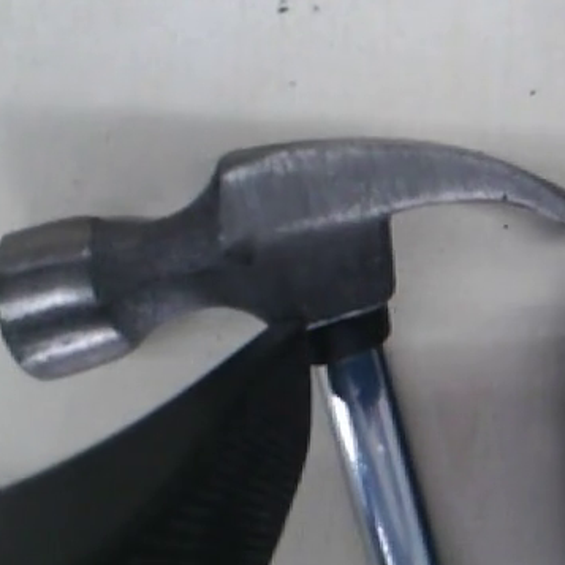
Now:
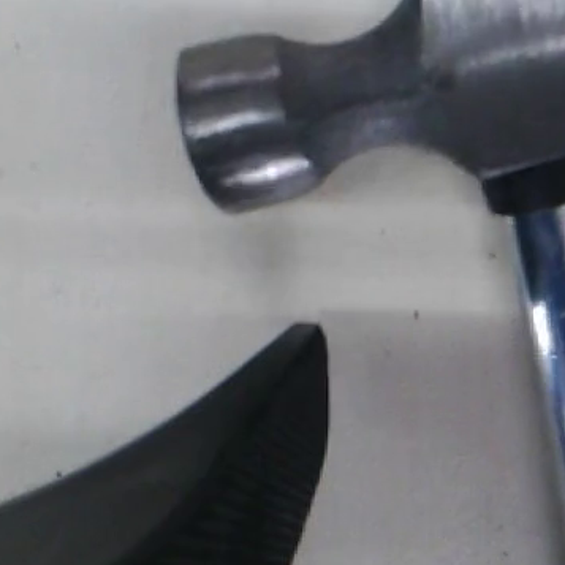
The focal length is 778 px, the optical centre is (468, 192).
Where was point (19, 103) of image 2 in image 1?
out of view
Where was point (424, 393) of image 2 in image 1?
hidden
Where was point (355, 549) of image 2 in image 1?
out of view
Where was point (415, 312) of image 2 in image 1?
hidden
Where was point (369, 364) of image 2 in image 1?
hidden
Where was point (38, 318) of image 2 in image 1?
out of view
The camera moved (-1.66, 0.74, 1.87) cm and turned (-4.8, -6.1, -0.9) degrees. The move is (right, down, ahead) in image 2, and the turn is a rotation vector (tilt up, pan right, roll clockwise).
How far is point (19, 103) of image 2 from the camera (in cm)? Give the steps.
In image 1: out of view, so can't triangulate
Depth by eye ~ 11.9 cm
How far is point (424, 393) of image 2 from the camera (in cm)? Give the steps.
In image 1: hidden, so can't triangulate
Depth by eye ~ 14.2 cm
